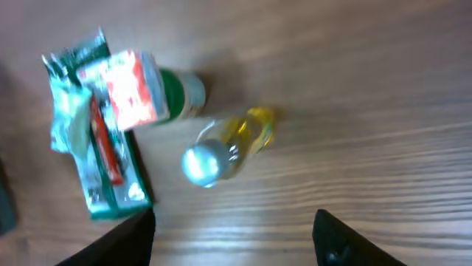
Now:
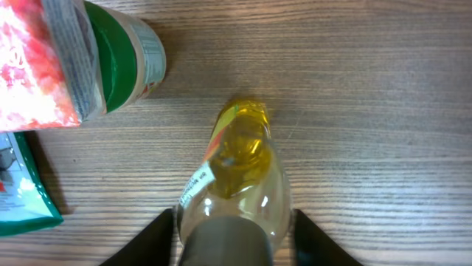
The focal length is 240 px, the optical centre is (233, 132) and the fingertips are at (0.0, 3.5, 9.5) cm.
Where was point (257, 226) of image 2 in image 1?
[222, 143]
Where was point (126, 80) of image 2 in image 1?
[178, 102]
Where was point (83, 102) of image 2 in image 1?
[158, 108]
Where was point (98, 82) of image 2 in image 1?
[164, 100]
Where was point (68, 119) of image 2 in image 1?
[152, 117]
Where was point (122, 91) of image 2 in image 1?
[176, 108]
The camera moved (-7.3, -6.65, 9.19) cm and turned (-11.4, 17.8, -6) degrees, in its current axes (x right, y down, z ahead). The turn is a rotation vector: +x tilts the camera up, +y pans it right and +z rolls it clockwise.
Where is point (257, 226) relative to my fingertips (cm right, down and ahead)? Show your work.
Same point in image 1: (222, 143)
Lens distortion: small
Without the rotation = (222, 143) rotated by (11.4, -17.8, 6) degrees = (144, 88)
Shift in y = 88 - 226 = -138 px
Pixels from centre = 88 - 132 = -44 px
Depth = (focal length * move down - pixels from centre * move ahead) / shift = (240 * (-6.65) - (-44) * 9.19) / (-138) = (-1596 - (-404.36)) / (-138) = -1191.64 / (-138) = 8.6 cm
Right of the camera = (x - centre x) * depth / focal length = (257 - 233) * 8.6 / 240 = 0.9 cm
Down from the camera = (y - centre y) * depth / focal length = (226 - 132) * 8.6 / 240 = 3.4 cm
From the fingertips = (right, down, depth) - fingertips = (0.9, 3.4, 8.6) - (0.0, 3.5, 9.5) = (0.9, -0.1, -0.9) cm
Would closing now pinch that exact spot? yes
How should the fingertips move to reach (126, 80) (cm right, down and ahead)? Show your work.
Same point in image 1: (178, 102)
Lens distortion: small
Without the rotation = (178, 102) rotated by (11.4, -17.8, 6) degrees = (92, 32)
Shift in y = 32 - 80 = -48 px
Pixels from centre = 32 - 132 = -100 px
Depth = (focal length * move down - pixels from centre * move ahead) / shift = (240 * (-6.65) - (-100) * 9.19) / (-48) = (-1596 - (-919)) / (-48) = -677 / (-48) = 14.1 cm
Right of the camera = (x - centre x) * depth / focal length = (126 - 233) * 14.1 / 240 = -6.3 cm
Down from the camera = (y - centre y) * depth / focal length = (80 - 132) * 14.1 / 240 = -3.1 cm
From the fingertips = (right, down, depth) - fingertips = (-6.3, -3.1, 14.1) - (0.0, 3.5, 9.5) = (-6.3, -6.6, 4.6) cm
Would closing now pinch that exact spot? no
